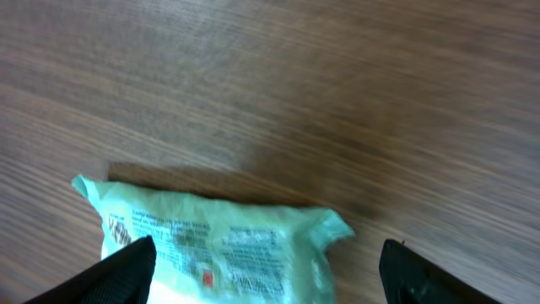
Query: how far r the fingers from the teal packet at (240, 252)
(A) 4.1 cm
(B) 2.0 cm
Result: (B) 2.0 cm
